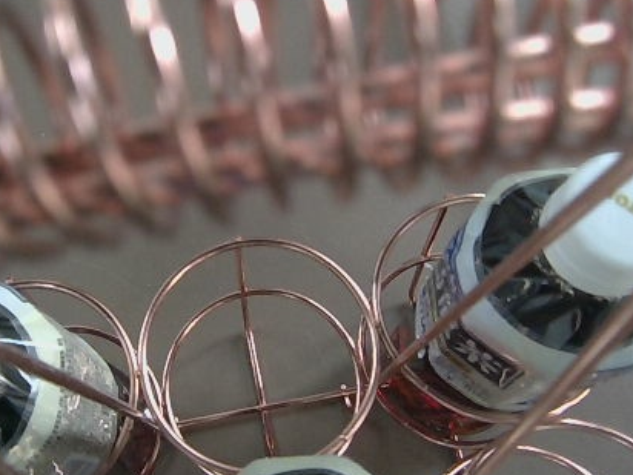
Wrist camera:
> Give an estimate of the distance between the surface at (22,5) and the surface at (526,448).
16.0 inches
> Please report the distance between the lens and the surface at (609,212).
6.6 inches
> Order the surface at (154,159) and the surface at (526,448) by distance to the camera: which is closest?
The surface at (154,159)
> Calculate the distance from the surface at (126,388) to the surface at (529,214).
6.5 inches
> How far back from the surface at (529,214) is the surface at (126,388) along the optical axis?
2.6 inches
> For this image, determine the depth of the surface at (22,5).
18.2 inches
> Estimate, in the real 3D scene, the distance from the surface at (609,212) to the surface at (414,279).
8.8 inches
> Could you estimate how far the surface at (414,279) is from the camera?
15.3 inches
